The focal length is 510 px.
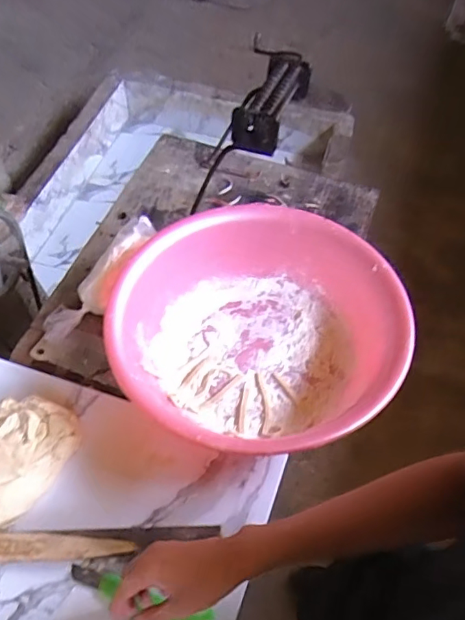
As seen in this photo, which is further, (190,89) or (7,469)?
(190,89)

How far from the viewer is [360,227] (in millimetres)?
1018

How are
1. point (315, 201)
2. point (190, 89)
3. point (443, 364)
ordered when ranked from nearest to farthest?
point (315, 201), point (443, 364), point (190, 89)

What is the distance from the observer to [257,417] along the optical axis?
744 millimetres

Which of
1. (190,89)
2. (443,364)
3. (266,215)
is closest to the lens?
(266,215)

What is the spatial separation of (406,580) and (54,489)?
0.453m

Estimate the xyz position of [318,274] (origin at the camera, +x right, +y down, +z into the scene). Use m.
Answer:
(0.146, -0.057, 0.873)

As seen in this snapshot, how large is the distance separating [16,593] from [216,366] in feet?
1.329

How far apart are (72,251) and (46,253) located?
0.108 meters

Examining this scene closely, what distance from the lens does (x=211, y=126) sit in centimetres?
251.7

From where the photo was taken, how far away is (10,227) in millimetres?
1169

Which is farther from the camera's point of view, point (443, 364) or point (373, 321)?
point (443, 364)

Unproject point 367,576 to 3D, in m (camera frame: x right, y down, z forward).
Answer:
(0.134, 0.265, 0.478)

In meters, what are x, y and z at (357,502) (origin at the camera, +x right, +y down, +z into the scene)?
(0.117, 0.180, 0.458)

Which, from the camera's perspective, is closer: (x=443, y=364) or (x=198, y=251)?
(x=198, y=251)

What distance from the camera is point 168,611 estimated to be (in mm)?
460

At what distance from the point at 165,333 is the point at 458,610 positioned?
1.962ft

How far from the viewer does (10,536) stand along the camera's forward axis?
602mm

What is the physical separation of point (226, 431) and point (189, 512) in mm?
130

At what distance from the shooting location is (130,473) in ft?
2.223

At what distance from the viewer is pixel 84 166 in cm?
225.4

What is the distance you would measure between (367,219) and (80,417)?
66.9 centimetres

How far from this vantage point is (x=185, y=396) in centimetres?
76.2
